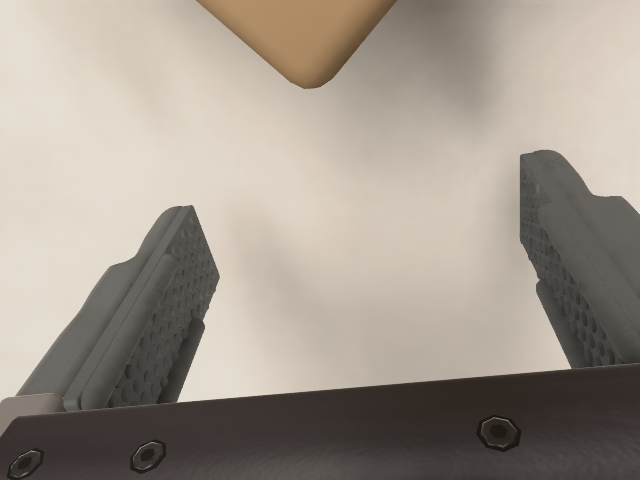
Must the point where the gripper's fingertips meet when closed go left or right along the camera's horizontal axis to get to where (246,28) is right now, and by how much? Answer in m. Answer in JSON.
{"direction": "left", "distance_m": 0.022}

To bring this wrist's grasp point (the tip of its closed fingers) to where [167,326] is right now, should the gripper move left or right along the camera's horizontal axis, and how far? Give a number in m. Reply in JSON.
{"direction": "left", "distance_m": 0.049}

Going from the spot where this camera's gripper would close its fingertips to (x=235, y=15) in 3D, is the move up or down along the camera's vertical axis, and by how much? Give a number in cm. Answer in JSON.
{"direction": "up", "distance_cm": 2.8}

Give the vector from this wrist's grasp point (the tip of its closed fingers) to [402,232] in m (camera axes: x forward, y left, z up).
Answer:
(0.045, -0.022, -0.003)

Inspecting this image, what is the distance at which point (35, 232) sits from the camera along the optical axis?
24.9 cm

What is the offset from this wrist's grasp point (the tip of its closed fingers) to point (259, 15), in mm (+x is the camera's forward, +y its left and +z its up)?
(-77, 20, 28)

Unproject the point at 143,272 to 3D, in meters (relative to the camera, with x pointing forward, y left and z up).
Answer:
(0.125, 0.043, -0.008)

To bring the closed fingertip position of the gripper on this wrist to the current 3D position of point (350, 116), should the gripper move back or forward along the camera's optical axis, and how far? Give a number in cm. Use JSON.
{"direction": "forward", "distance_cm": 2.3}

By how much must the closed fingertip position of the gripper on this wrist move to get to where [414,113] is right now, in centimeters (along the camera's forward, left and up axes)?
(1.7, -2.1, 3.7)

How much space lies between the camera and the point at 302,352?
9.90 inches

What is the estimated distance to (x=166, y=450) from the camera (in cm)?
6.5

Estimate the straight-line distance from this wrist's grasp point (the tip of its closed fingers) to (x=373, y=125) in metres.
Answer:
0.04

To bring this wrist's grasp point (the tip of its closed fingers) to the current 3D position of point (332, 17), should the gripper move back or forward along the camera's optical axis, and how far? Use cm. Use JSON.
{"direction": "back", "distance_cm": 8.0}

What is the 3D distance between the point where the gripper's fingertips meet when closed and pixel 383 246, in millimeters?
54

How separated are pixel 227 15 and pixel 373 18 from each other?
2.2cm

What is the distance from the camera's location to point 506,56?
15.4 centimetres

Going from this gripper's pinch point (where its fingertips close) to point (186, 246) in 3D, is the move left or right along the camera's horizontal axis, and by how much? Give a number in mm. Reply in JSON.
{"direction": "left", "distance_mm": 49}

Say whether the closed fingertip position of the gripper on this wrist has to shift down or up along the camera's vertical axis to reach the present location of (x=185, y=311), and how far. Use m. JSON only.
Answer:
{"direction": "down", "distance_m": 0.025}
